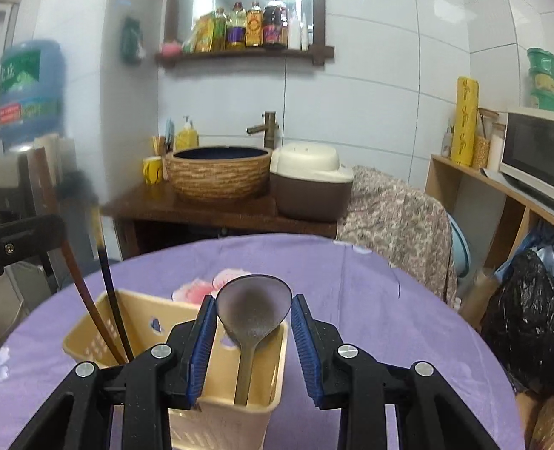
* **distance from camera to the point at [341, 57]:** 35.9 in
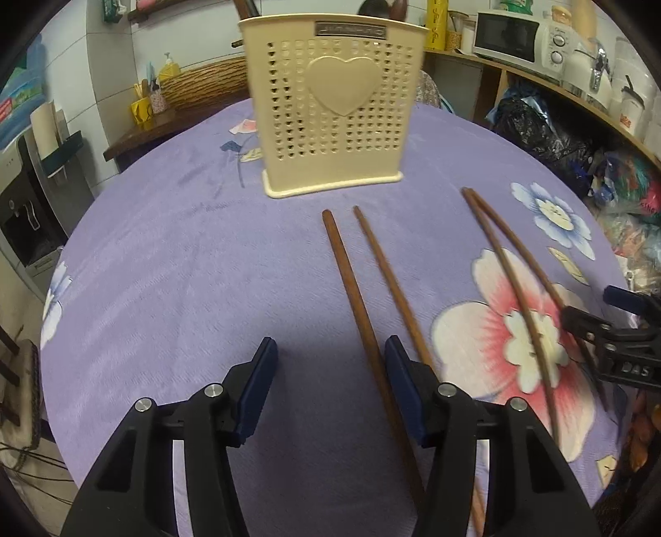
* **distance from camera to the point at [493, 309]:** 5.5 in
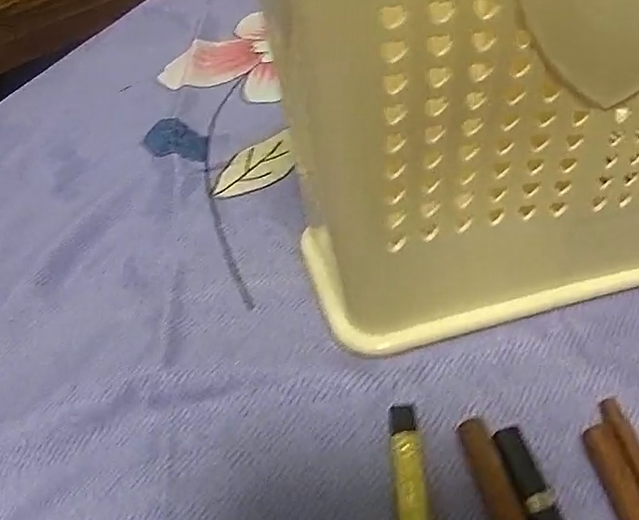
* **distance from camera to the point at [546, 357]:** 5.9 in
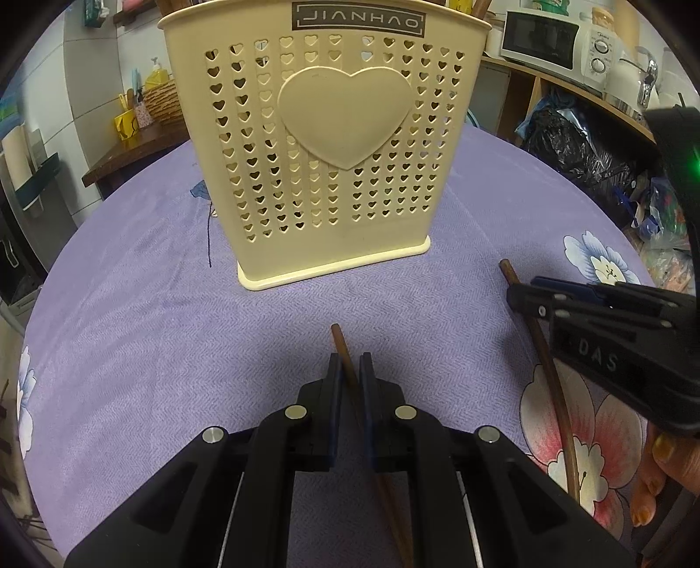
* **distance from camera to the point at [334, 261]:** 6.4 in
